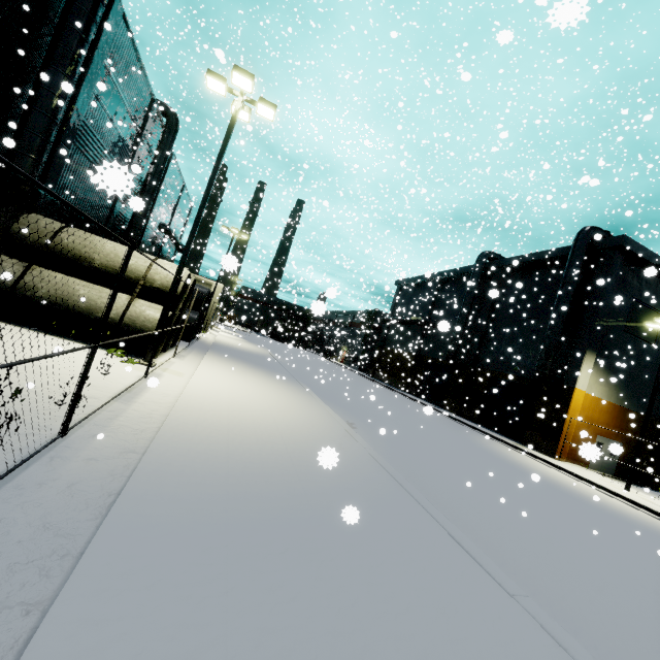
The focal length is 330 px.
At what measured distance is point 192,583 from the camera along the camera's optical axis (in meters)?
2.90

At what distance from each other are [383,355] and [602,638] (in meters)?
45.8

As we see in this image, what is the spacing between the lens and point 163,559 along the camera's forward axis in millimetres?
3055

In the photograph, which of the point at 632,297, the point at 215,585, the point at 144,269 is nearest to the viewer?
the point at 215,585

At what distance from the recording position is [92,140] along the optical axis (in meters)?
17.9

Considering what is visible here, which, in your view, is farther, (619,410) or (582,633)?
(619,410)

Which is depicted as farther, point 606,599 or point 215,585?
point 606,599

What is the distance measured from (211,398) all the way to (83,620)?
273 inches

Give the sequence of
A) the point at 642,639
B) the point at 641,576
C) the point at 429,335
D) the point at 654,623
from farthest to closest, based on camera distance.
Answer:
the point at 429,335, the point at 641,576, the point at 654,623, the point at 642,639

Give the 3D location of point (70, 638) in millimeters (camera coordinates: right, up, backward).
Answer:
(-1710, -2036, -2176)

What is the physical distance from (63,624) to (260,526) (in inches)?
82.1

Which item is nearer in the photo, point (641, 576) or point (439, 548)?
point (439, 548)

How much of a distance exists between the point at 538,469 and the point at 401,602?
57.7 ft

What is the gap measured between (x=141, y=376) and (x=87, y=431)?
4523 mm

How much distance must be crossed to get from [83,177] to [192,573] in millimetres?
22309

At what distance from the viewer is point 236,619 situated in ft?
8.87

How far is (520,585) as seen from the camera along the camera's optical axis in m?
5.24

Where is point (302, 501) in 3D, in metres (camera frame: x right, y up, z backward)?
(-0.42, -2.61, -5.02)

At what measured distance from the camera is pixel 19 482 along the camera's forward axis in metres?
3.65

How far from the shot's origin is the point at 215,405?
335 inches

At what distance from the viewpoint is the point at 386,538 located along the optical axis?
473 centimetres

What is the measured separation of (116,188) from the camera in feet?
4.77

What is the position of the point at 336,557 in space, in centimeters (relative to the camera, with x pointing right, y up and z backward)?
(8, -272, -394)
